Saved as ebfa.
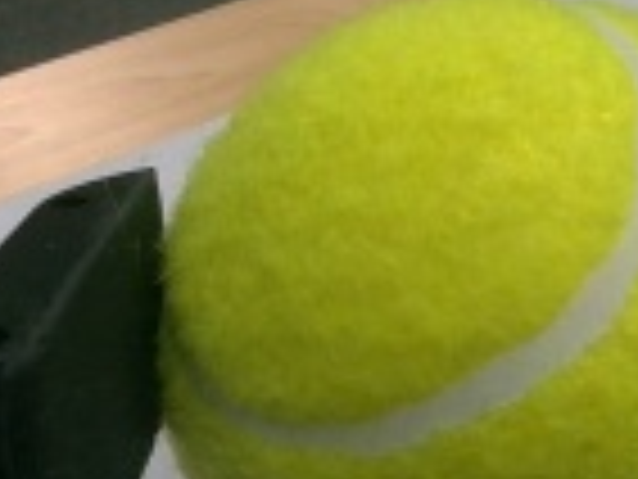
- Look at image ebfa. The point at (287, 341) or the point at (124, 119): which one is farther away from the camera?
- The point at (124, 119)
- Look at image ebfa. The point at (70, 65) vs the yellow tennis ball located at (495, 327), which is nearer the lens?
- The yellow tennis ball located at (495, 327)
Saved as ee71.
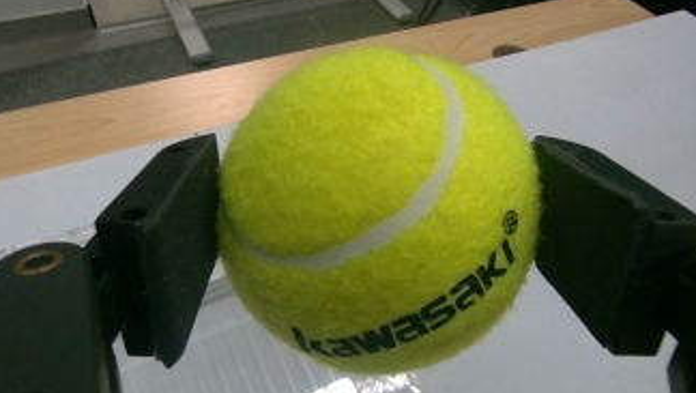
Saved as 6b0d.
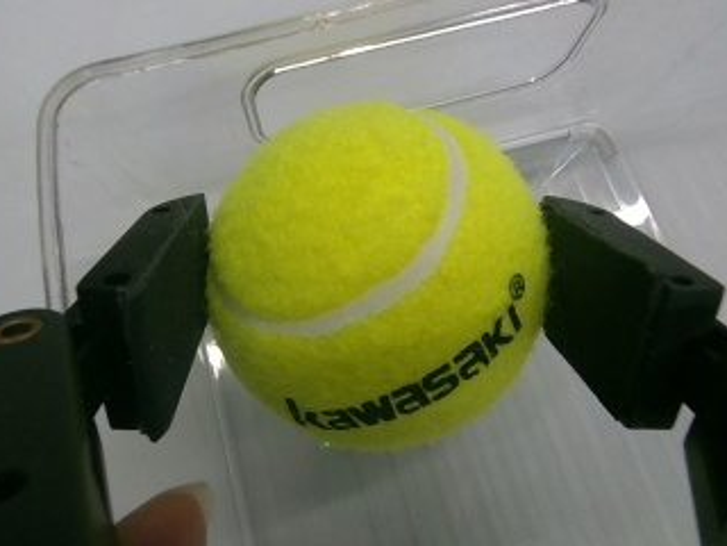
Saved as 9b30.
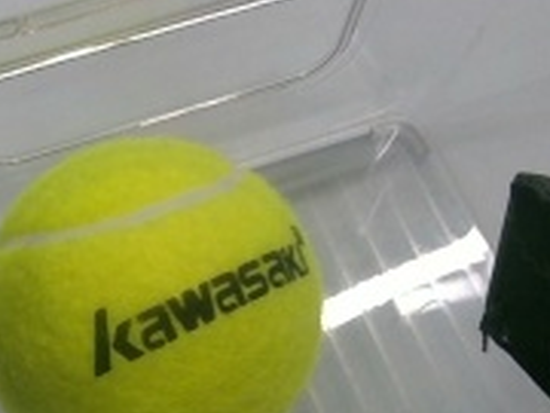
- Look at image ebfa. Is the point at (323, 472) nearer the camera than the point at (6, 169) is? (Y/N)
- Y
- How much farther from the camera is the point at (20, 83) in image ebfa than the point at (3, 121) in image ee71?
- 0.100 metres
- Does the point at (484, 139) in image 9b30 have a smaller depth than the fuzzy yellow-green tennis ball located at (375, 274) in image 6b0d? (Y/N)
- N
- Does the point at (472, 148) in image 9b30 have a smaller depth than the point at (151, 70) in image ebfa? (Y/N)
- Y
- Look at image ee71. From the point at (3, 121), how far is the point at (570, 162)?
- ~0.436 metres
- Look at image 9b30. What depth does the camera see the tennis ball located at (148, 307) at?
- ~0.100 metres
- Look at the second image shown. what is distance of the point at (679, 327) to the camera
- ~0.072 metres
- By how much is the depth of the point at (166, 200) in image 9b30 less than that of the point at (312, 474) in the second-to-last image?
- 0.025 metres
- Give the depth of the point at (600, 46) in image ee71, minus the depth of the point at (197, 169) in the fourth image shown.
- 0.394 metres
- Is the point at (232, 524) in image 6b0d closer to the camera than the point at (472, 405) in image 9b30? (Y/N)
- Y
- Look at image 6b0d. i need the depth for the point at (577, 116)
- ~0.171 metres
